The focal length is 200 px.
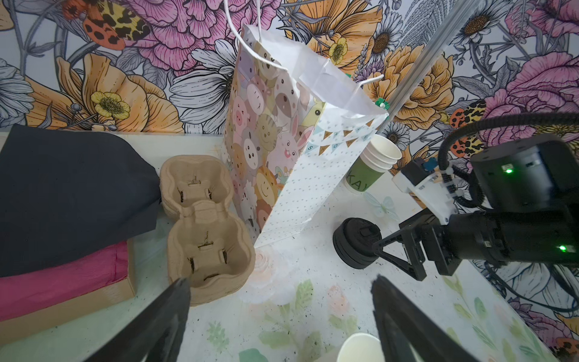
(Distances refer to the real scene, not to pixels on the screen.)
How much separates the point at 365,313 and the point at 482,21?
2.531 ft

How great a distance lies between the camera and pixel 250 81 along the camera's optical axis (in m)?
0.29

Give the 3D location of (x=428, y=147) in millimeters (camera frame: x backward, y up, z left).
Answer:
(-691, 86, -498)

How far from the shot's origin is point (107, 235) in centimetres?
25.1

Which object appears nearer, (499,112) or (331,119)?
(331,119)

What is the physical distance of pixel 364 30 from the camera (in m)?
0.53

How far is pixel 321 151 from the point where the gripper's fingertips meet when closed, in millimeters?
171

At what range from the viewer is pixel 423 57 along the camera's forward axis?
664 mm

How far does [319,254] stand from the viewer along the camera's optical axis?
0.40 m

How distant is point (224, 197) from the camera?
339 mm

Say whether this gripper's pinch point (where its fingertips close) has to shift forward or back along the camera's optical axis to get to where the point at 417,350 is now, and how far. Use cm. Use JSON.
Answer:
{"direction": "back", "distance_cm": 2.5}

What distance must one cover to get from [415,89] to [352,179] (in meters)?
0.43

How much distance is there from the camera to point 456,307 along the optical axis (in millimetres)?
430

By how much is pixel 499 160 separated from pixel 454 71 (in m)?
0.58

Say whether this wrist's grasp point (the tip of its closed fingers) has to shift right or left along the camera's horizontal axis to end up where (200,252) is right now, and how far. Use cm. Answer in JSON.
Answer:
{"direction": "left", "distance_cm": 12.0}

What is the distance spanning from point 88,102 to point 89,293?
1.177 ft

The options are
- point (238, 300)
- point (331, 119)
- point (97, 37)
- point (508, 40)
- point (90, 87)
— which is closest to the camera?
point (331, 119)

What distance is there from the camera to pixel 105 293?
0.737ft

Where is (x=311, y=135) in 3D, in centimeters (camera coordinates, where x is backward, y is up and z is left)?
(-21.3, 3.8, -3.1)

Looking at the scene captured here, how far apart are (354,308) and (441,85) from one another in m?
0.68

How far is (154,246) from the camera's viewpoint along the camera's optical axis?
310mm

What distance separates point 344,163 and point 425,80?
62.7 centimetres

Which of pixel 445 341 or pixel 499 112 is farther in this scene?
pixel 499 112

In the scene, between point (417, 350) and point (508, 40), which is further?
point (508, 40)

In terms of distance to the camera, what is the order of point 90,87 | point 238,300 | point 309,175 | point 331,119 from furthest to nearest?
1. point 90,87
2. point 238,300
3. point 309,175
4. point 331,119

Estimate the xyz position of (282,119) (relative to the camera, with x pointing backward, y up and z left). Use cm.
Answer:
(-24.1, 6.1, 0.0)

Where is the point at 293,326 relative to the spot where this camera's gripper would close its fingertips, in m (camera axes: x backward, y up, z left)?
(-0.210, -0.162, -0.018)
